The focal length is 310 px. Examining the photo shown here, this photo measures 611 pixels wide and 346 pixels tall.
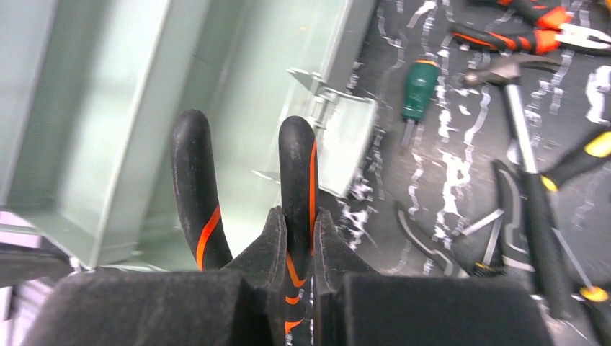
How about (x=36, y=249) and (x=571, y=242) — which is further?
(x=571, y=242)

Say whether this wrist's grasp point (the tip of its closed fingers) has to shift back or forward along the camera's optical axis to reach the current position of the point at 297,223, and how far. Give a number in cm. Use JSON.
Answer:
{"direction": "back", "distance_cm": 2.2}

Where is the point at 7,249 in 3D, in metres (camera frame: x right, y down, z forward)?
(-0.172, 0.042, 0.179)

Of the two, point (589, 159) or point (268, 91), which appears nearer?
point (589, 159)

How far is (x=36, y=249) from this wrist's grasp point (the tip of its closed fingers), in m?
0.168

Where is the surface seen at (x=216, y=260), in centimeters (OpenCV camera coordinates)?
(-4.4, 4.1, 15.2)

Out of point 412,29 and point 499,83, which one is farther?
point 412,29

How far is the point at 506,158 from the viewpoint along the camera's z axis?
312 mm

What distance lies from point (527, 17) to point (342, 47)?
186 millimetres

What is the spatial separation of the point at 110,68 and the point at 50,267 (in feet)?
0.817

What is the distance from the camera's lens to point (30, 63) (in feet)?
1.070

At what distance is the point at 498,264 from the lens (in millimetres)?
307

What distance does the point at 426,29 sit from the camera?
34.7 cm

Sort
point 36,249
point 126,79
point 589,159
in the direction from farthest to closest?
point 126,79, point 589,159, point 36,249

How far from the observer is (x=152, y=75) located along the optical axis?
11.12 inches

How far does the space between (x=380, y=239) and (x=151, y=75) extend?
288 millimetres

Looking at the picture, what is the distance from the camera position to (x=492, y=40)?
1.000ft

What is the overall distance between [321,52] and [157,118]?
0.209 m

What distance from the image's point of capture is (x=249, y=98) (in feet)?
1.395

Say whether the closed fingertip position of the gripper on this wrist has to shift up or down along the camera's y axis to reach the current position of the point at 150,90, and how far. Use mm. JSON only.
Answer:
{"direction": "up", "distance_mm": 98}

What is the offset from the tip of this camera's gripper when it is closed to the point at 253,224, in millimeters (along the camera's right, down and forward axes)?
(-67, 45, 263)

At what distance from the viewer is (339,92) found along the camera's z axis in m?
0.280

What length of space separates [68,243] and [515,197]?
1.473ft

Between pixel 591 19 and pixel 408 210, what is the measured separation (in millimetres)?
247

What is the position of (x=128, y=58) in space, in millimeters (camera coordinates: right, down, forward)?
(-197, -130, 343)

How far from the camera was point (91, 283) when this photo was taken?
0.033 meters

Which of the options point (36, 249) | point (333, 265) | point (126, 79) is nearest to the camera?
point (333, 265)
